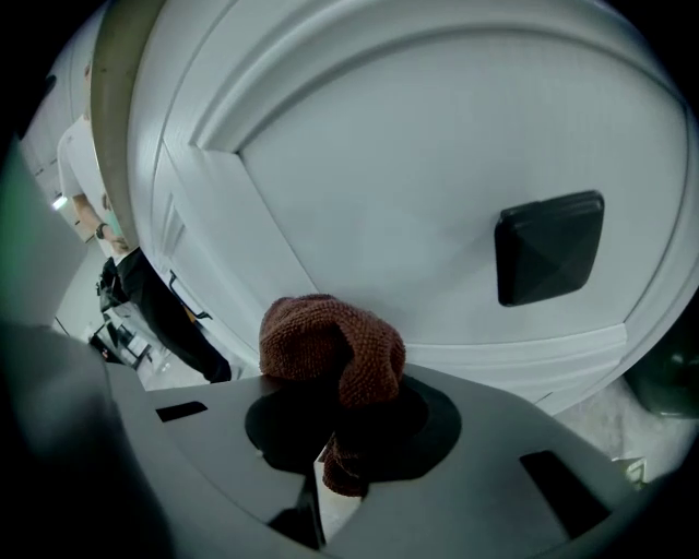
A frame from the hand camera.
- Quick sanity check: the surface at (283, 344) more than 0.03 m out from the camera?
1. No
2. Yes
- 2
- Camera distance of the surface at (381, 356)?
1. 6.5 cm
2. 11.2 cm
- 1
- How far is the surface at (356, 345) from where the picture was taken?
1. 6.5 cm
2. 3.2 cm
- 1
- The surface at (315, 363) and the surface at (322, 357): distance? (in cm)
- 0.5 cm.
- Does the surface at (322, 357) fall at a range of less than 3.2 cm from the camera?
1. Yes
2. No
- 2
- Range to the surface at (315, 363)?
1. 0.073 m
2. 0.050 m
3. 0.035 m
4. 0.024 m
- 1
